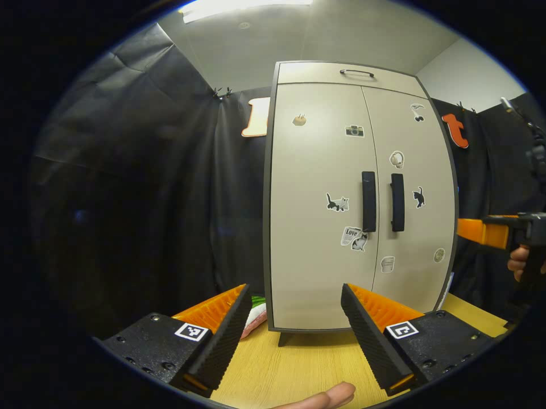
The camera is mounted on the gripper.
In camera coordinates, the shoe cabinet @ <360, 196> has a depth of 36.8 centimetres.
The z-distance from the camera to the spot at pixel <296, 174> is 39.6 centimetres.
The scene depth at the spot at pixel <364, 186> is 33.7 centimetres.
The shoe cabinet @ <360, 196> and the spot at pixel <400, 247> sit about 18.0 centimetres from each other.
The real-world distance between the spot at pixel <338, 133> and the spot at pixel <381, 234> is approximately 29.1 centimetres.
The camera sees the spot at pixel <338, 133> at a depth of 38.5 centimetres.
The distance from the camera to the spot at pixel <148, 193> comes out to 50.3 centimetres.
